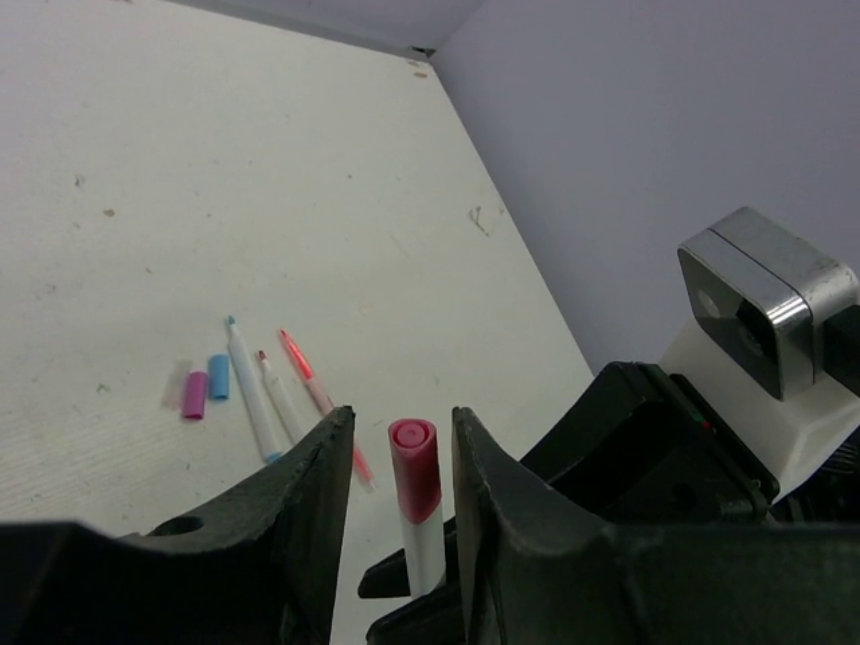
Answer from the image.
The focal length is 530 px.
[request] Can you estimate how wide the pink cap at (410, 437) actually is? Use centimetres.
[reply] 1.2 centimetres
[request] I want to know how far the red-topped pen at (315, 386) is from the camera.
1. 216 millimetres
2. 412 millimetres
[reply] 2
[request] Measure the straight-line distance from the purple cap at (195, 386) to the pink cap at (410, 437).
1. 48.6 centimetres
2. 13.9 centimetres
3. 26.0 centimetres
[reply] 3
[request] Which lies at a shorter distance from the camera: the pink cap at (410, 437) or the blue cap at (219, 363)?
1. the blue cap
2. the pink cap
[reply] 2
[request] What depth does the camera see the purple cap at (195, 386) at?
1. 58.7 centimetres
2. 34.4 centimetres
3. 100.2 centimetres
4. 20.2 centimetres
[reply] 2
